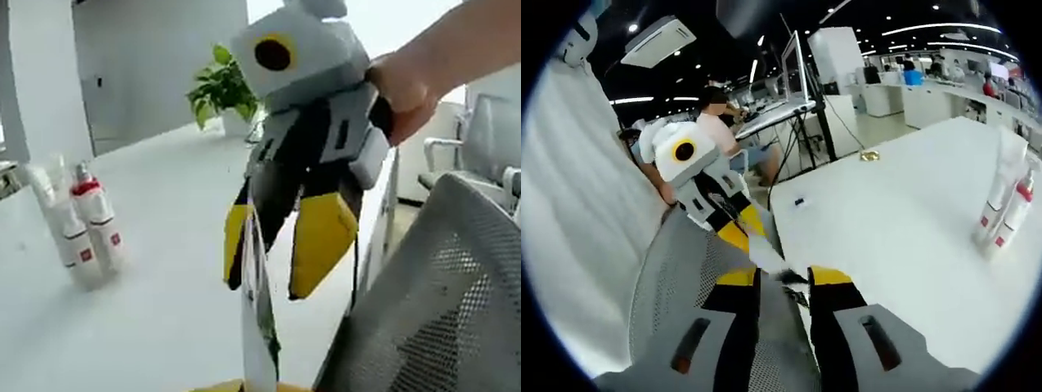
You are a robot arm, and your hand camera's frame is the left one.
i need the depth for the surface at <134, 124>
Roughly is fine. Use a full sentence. The z-distance from the camera to the surface at <134, 124> is 306 centimetres.
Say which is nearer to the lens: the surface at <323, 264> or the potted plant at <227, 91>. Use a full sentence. Looking at the surface at <323, 264> and the potted plant at <227, 91>, what sits nearer the lens is the surface at <323, 264>.
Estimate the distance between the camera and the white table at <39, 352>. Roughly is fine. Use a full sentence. The camera is separated from the white table at <39, 352> by 24 centimetres.
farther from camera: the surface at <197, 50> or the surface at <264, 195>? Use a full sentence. When the surface at <197, 50> and the surface at <264, 195> are compared by camera distance, the farther is the surface at <197, 50>.
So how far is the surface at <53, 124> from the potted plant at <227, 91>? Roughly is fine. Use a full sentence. A string stretched from the surface at <53, 124> to the potted plant at <227, 91> would measure 203 centimetres.
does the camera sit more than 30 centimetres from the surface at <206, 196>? yes
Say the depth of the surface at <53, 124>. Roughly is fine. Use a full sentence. From the lens, the surface at <53, 124> is about 224 centimetres away.
